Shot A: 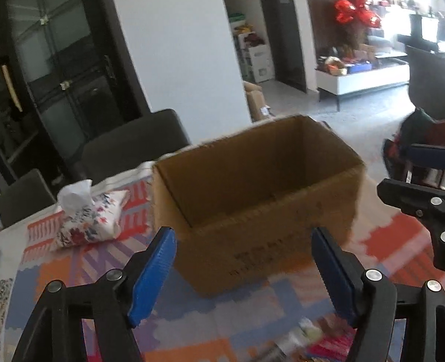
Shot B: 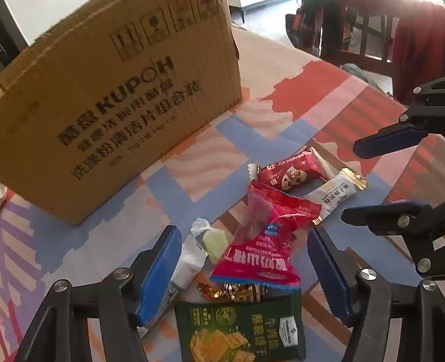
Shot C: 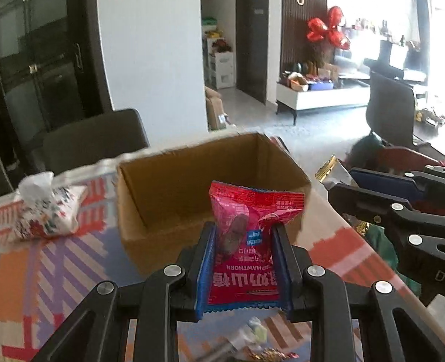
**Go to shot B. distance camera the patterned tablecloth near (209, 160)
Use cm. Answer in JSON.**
{"result_cm": 20.7}

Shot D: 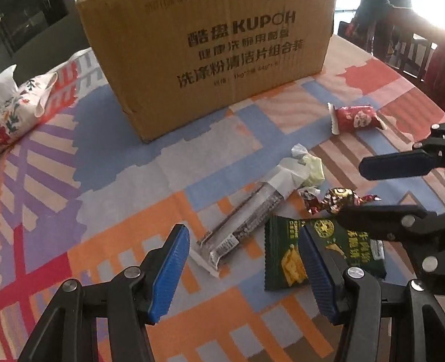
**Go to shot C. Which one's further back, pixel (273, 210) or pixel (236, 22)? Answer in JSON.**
{"result": "pixel (236, 22)"}

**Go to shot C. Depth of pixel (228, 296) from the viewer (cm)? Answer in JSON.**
{"result_cm": 10.2}

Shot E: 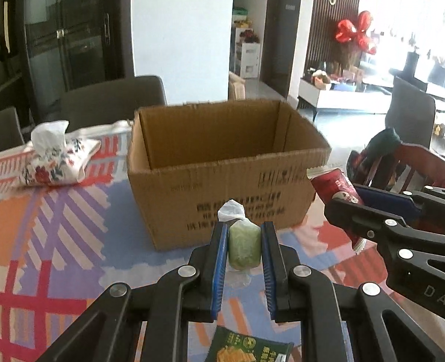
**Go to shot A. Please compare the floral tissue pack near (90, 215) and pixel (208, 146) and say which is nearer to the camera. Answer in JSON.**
{"result": "pixel (208, 146)"}

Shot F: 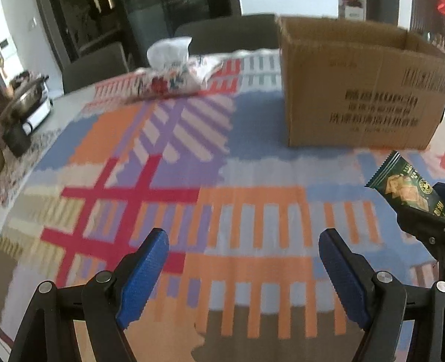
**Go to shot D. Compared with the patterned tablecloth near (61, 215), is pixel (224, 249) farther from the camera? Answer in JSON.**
{"result": false}

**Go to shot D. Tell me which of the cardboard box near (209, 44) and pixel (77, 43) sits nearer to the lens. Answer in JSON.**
{"result": "cardboard box near (209, 44)"}

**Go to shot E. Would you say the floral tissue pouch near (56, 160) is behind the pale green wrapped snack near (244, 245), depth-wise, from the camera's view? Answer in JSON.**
{"result": true}

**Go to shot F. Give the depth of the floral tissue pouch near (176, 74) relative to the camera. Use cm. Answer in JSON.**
{"result_cm": 43.0}

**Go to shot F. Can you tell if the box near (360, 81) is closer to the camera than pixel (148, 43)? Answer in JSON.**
{"result": true}

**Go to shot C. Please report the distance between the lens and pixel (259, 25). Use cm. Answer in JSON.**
{"result_cm": 243.4}

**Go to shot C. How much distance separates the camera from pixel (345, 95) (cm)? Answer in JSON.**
{"result_cm": 235.1}

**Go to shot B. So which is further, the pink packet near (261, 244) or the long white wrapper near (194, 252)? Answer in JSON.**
{"result": "long white wrapper"}

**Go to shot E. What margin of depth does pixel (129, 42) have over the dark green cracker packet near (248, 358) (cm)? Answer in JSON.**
{"result_cm": 86.6}

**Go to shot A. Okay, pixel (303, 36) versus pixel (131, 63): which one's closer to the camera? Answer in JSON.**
{"result": "pixel (131, 63)"}

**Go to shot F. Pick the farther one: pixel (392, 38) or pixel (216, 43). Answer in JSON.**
{"result": "pixel (216, 43)"}

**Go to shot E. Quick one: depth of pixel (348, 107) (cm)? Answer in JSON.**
{"result_cm": 221.8}

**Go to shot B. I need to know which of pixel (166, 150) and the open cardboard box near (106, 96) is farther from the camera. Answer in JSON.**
{"result": "pixel (166, 150)"}

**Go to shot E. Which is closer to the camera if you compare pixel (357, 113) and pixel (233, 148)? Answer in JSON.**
{"result": "pixel (233, 148)"}

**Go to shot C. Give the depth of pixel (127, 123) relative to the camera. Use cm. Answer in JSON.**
{"result_cm": 65.4}

